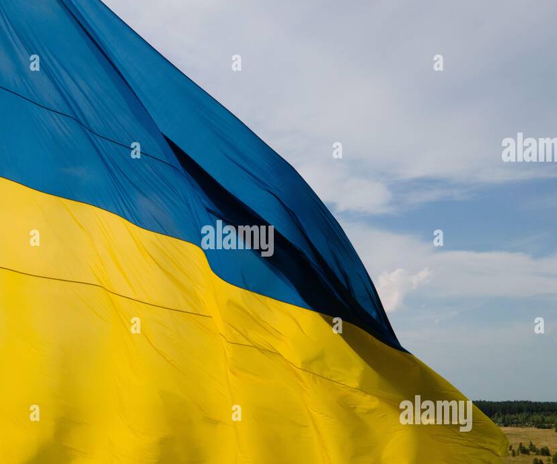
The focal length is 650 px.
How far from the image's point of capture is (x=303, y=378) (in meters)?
5.84

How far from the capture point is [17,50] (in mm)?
5734

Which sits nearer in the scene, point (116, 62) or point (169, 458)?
point (169, 458)

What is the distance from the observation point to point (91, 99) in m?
5.98

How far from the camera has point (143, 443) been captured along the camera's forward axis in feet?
17.2

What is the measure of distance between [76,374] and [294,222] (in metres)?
2.56

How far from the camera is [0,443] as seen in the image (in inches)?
189

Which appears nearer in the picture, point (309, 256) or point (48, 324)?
point (48, 324)

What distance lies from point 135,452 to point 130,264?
167cm

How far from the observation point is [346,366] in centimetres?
592

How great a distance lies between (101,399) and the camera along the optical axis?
536cm

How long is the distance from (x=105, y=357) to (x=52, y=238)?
115 centimetres

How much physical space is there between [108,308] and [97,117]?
5.83 feet

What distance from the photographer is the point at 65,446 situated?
199 inches

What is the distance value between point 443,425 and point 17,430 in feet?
12.2

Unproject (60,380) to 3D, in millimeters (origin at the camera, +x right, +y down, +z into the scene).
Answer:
(-1820, 1239, 5229)

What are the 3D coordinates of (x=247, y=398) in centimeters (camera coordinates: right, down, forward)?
(-27, 147, 562)

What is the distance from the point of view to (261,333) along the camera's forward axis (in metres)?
5.97

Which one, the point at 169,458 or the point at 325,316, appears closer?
the point at 169,458

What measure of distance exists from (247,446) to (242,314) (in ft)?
3.96

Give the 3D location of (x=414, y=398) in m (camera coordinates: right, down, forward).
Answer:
(1.27, 1.56, 6.05)
